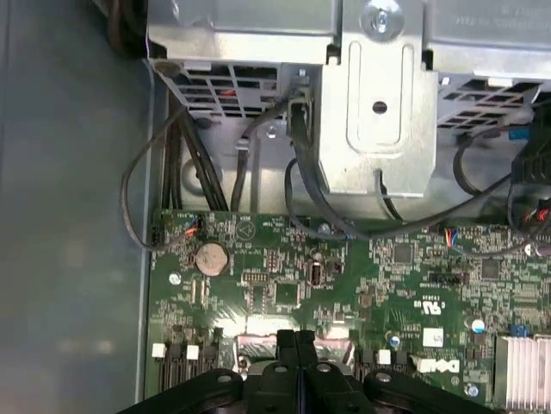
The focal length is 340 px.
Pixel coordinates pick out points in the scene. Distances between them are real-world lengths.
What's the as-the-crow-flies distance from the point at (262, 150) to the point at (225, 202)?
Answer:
Looks like 4 centimetres.
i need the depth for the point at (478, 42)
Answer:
Looks like 14 centimetres.
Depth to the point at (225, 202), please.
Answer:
About 23 centimetres.
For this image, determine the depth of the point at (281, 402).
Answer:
Around 9 centimetres.
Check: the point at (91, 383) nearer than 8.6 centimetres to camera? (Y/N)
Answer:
N
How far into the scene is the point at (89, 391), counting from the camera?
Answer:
The point at (89, 391) sits about 16 centimetres away.
